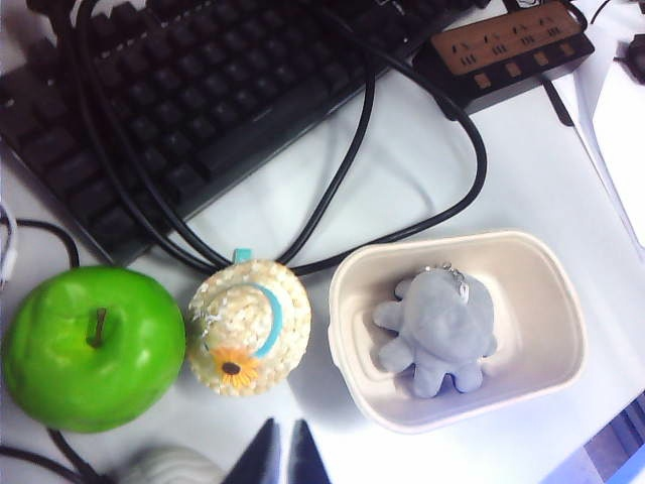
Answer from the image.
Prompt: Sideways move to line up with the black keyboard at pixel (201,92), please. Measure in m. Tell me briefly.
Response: About 0.079 m to the left.

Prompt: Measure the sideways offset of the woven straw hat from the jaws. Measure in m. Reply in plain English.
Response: 0.033 m to the left to line up with the woven straw hat.

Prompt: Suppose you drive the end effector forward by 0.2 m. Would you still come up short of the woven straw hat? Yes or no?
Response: no

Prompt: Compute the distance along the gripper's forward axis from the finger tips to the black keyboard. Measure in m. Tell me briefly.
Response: About 0.246 m.

